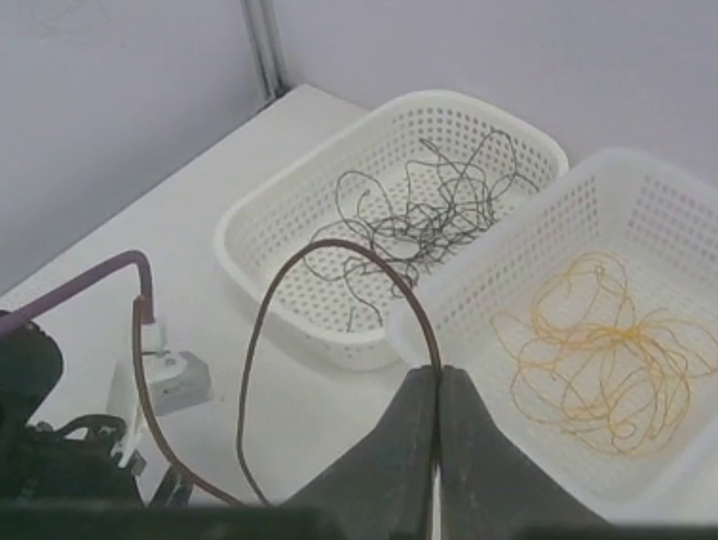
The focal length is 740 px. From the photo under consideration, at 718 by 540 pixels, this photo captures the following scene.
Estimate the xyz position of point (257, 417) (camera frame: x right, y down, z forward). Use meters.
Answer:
(-0.093, 0.137, 0.694)

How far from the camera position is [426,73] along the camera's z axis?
0.881 metres

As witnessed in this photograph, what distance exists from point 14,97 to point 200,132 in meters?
0.259

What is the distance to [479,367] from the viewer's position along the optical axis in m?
0.698

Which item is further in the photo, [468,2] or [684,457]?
[468,2]

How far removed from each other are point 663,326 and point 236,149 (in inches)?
22.25

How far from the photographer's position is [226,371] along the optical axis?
73.3 centimetres

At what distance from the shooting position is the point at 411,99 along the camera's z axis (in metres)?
0.867

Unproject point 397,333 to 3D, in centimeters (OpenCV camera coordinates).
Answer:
(3.3, 5.3, 61.5)

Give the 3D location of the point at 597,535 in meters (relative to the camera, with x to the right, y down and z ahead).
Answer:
(0.011, 0.012, 0.032)

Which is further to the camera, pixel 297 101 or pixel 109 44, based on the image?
pixel 297 101

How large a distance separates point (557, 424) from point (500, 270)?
0.501ft

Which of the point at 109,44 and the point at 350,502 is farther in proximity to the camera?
the point at 109,44

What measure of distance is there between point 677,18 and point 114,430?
21.95 inches

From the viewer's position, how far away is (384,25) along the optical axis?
0.880 m

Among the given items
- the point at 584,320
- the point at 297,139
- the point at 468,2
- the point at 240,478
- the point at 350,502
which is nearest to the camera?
the point at 350,502

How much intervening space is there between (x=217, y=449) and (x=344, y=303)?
0.195 metres

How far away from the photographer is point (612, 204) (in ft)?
2.498

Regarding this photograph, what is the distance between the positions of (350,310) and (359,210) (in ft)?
0.474

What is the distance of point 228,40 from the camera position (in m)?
1.007

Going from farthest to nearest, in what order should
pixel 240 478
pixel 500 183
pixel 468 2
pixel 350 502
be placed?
pixel 500 183 > pixel 468 2 > pixel 240 478 > pixel 350 502

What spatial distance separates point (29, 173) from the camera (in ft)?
2.880

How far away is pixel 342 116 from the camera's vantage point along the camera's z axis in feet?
3.265
